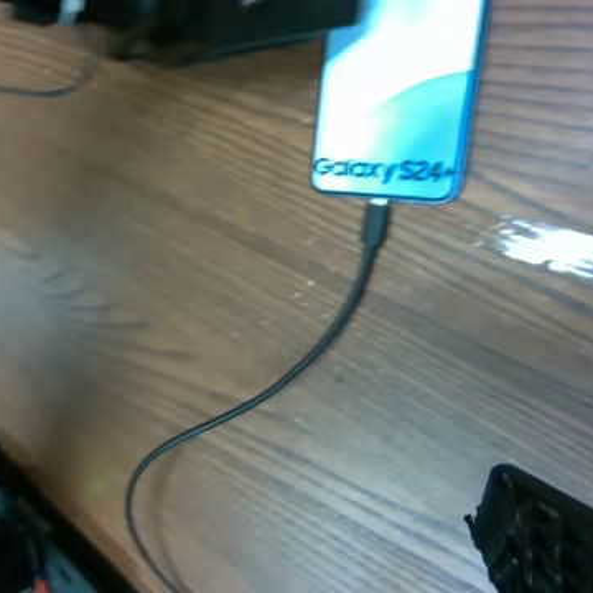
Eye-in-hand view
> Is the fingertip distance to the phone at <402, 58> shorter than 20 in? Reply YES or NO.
YES.
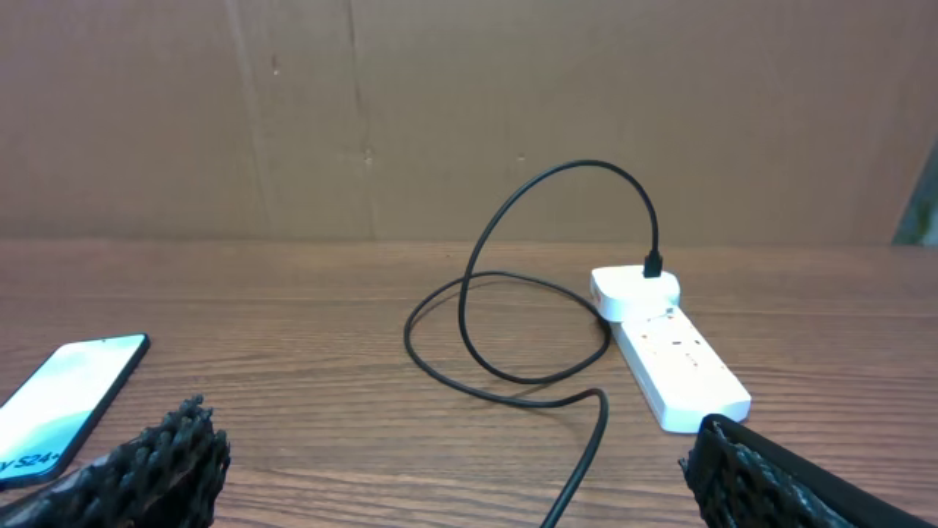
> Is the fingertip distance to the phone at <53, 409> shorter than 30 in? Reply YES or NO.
YES.
